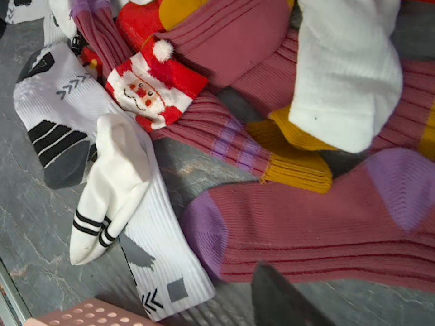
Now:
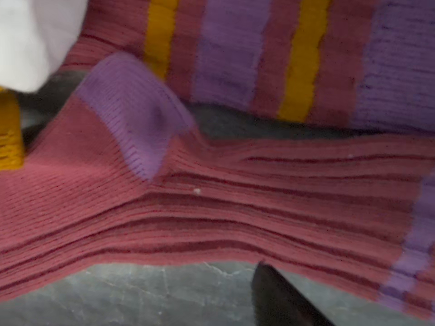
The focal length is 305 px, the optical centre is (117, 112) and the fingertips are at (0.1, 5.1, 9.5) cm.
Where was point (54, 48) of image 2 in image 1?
[372, 136]
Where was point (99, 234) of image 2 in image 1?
[357, 256]
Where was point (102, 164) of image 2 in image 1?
[369, 211]
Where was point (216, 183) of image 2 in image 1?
out of view
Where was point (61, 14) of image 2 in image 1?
[377, 121]
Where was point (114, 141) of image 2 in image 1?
[381, 199]
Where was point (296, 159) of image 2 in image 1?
out of view
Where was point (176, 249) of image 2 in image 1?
[426, 280]
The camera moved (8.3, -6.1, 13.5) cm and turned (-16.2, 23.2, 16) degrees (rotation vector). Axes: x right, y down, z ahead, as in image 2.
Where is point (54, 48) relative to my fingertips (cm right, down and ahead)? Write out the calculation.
Same point in image 1: (372, 136)
Lens distortion: small
Without the rotation = (372, 136) rotated by (16.2, -23.2, -16) degrees = (202, 8)
Disparity in x = 202 - 54 = 148 px
Pixels from centre = 202 - 117 = 85 px
Depth = (focal length * move right - pixels from centre * move ahead) / disparity = (305 * 8.3 - 85 * 13.5) / 148 = (2531.5 - 1147.5) / 148 = 1384 / 148 = 9.4 cm
Right of the camera ≈ -1.9 cm
Down from the camera ≈ -1.8 cm
Offset = (right, down, depth) - fingertips = (-1.9, -1.8, 9.4) - (0.1, 5.1, 9.5) = (-2.0, -6.9, -0.1) cm
Between the fingers? no
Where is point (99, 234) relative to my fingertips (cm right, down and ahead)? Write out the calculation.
Same point in image 1: (357, 256)
Lens distortion: small
Without the rotation = (357, 256) rotated by (16.2, -23.2, -16) degrees = (204, 105)
Disparity in y = 105 - 234 = -129 px
Pixels from centre = 105 - 112 = -7 px
Depth = (focal length * move down - pixels from centre * move ahead) / disparity = (305 * (-6.1) - (-7) * 13.5) / (-129) = (-1860.5 - (-94.5)) / (-129) = -1766 / (-129) = 13.7 cm
Right of the camera ≈ -0.8 cm
Down from the camera ≈ 5.1 cm
Offset = (right, down, depth) - fingertips = (-0.8, 5.1, 13.7) - (0.1, 5.1, 9.5) = (-0.9, 0.0, 4.2) cm
Between the fingers? no
